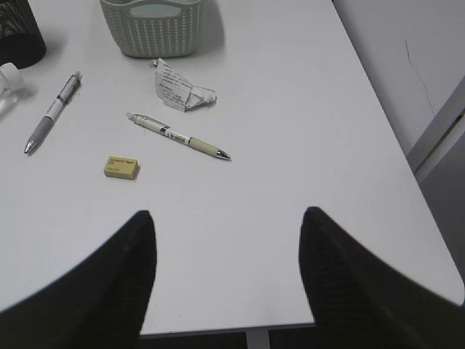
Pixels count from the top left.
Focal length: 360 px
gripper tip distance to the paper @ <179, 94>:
364 mm
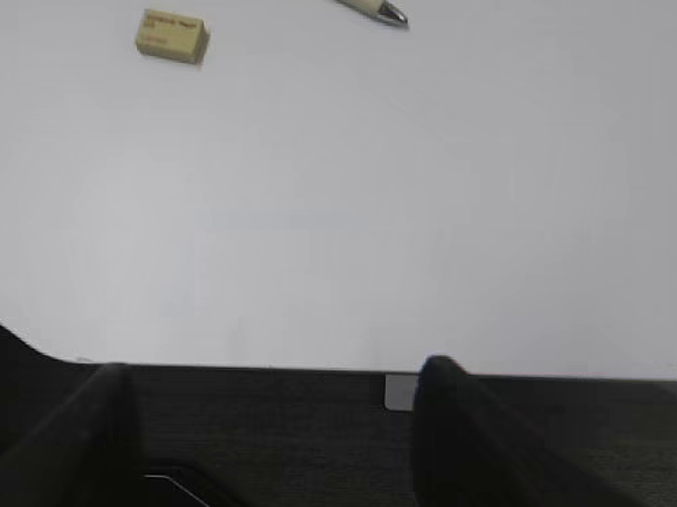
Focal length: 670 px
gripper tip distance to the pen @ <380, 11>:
289 mm
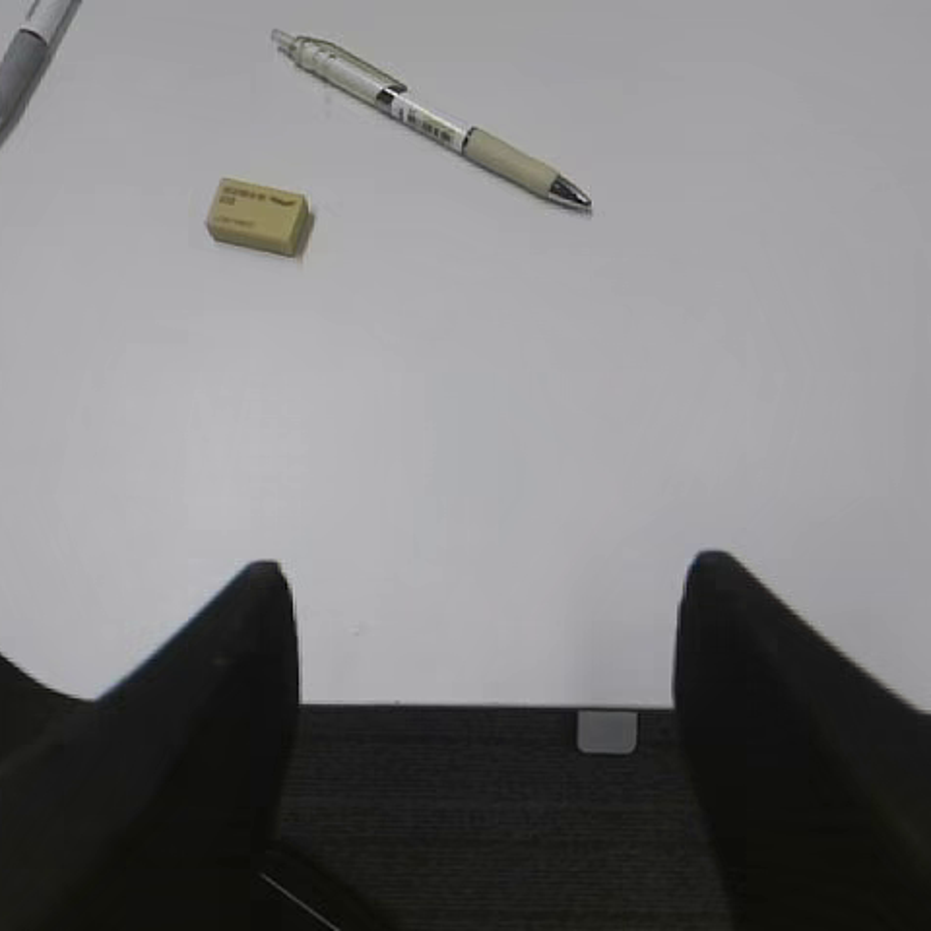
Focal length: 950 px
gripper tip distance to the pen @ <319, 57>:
318 mm
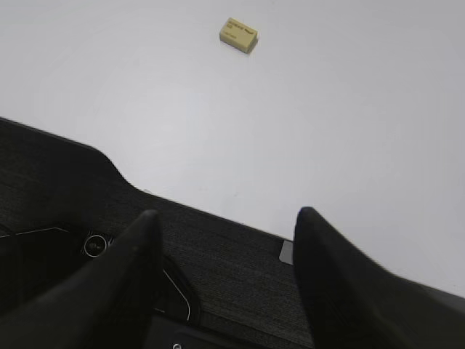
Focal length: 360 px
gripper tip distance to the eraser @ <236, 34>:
270 mm
